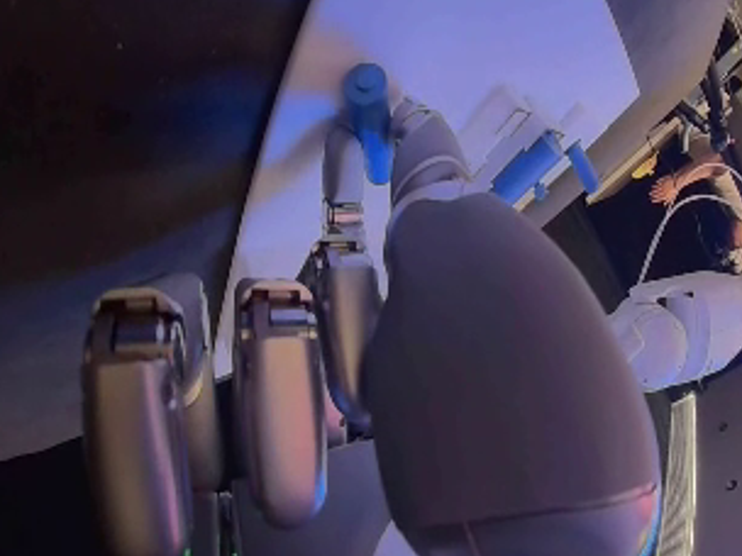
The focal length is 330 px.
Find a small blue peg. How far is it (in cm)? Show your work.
Position in the image: (367, 118)
Endpoints: (345, 124), (391, 124)
Size in pixels = 391 - 345 = 46 px
Actual size: about 1.7 cm
Distance = focal length * actual size / size in pixels = 330 * 1.7 / 46 = 12.2 cm
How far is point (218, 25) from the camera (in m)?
0.07
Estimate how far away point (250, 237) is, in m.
0.15
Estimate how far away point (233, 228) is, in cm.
13.7
